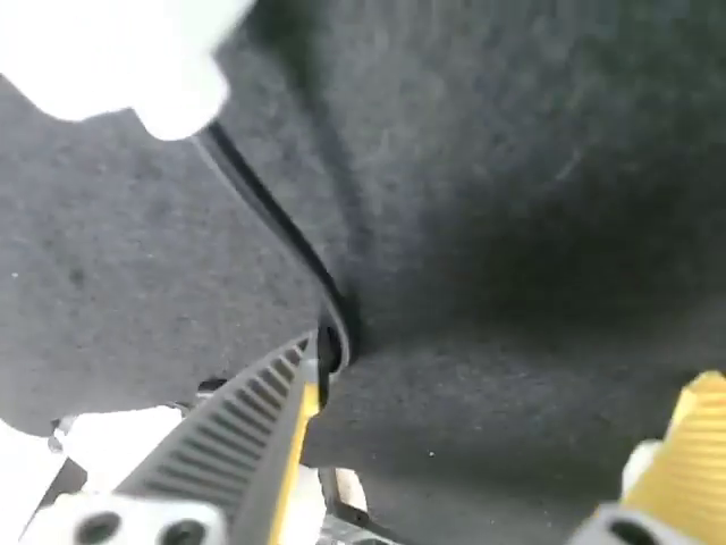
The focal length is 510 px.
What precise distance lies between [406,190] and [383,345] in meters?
0.048

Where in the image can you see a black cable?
(273,221)

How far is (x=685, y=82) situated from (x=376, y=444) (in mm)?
132

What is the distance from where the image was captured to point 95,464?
0.665 ft

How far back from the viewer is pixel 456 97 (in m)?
0.075

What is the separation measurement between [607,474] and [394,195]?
111 mm

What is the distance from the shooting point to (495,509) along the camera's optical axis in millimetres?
183

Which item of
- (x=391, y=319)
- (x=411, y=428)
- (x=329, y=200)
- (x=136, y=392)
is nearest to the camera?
(x=329, y=200)

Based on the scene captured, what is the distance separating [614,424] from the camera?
0.415 ft

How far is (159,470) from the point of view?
0.082 metres

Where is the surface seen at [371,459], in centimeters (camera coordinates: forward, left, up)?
(17.5, -0.7, -6.5)

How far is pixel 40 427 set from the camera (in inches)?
8.85

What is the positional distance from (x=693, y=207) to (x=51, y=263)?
136 mm

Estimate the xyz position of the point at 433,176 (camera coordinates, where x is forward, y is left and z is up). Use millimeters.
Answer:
(85, -14, 15)

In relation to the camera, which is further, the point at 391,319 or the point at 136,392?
the point at 136,392

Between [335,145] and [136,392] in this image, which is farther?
[136,392]

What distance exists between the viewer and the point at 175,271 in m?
0.121

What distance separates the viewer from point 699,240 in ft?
0.273
